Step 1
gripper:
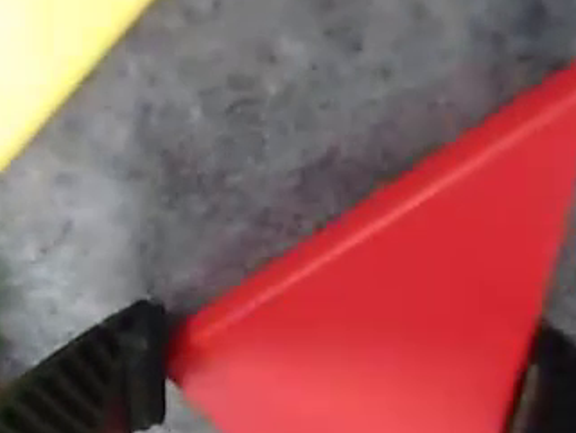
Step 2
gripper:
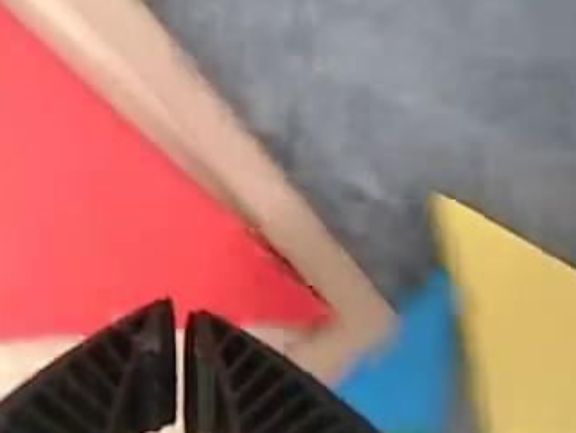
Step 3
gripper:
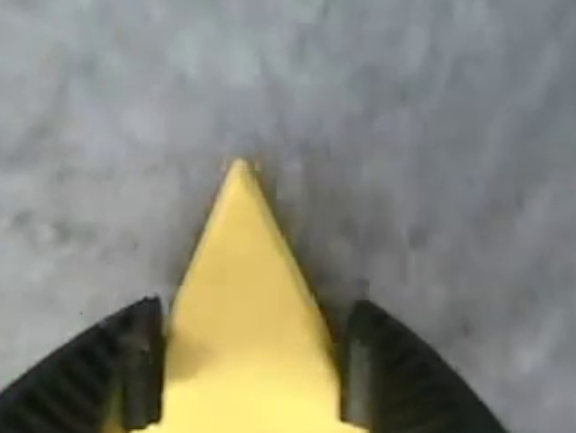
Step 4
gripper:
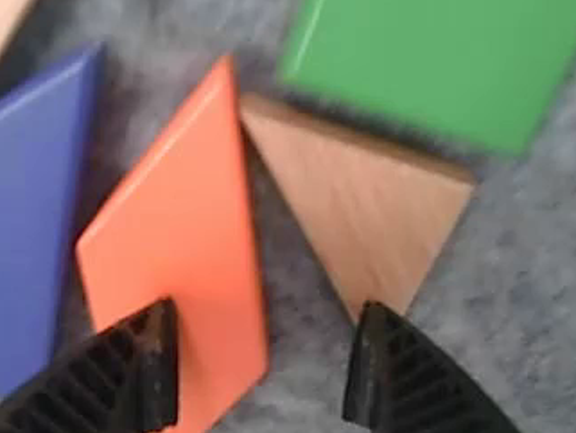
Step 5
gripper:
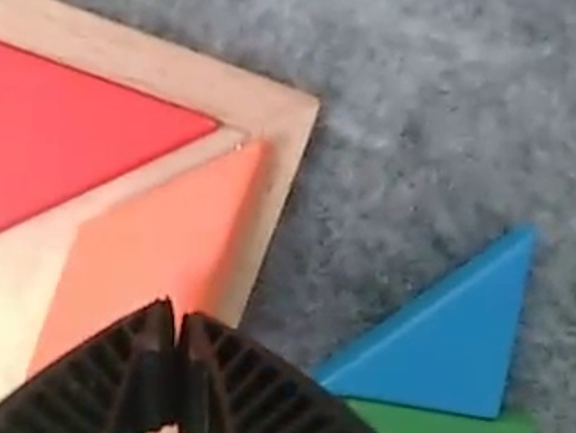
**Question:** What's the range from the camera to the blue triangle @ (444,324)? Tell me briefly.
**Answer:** The depth is 147 mm.

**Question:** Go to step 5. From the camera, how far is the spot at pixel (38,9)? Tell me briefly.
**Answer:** Approximately 129 mm.

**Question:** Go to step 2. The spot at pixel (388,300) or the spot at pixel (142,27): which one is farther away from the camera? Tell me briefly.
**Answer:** The farther one is the spot at pixel (388,300).

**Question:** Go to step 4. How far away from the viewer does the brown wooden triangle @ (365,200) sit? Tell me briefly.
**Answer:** About 120 mm.

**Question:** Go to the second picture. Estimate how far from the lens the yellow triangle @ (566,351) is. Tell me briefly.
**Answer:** About 179 mm from the camera.

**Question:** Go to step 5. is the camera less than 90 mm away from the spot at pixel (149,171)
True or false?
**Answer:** false

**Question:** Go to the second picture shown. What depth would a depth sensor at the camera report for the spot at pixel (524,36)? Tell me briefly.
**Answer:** It's roughly 170 mm from the lens.

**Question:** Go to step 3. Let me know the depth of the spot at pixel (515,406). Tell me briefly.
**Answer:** Roughly 137 mm.

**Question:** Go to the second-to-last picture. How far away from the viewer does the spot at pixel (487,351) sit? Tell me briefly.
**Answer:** 139 mm.

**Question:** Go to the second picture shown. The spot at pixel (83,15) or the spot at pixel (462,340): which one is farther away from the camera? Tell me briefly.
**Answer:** Looks like the spot at pixel (462,340).

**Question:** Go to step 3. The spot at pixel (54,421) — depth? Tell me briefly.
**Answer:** Looks like 96 mm.

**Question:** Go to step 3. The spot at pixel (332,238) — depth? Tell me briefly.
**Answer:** Close to 120 mm.

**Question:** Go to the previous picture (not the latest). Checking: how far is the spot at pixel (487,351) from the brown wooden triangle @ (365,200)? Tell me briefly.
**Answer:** About 37 mm, straight-line.

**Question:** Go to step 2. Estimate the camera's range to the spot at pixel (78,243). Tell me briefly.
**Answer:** The depth is 155 mm.

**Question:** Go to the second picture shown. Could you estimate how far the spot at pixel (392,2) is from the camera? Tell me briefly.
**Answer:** 164 mm, roughly.

